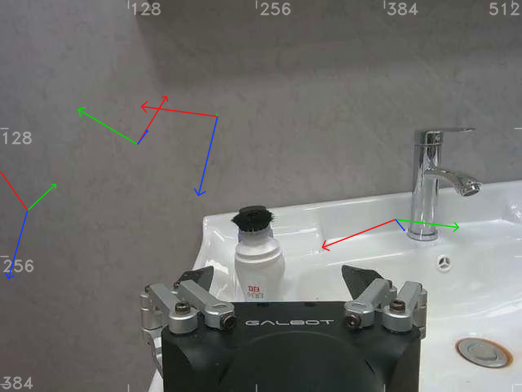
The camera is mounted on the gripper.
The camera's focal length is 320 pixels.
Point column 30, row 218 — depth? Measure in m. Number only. 0.592
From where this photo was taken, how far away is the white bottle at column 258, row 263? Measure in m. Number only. 0.377
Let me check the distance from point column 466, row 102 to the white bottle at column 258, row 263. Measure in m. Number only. 0.532
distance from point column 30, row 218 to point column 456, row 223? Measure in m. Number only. 0.815
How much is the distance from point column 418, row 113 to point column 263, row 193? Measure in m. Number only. 0.334
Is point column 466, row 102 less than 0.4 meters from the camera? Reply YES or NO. NO
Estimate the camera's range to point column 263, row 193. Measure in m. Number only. 0.618
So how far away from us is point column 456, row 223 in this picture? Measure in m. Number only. 0.626
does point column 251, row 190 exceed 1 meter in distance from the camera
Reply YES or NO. NO
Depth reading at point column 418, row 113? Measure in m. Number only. 0.610
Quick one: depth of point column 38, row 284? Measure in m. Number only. 0.618
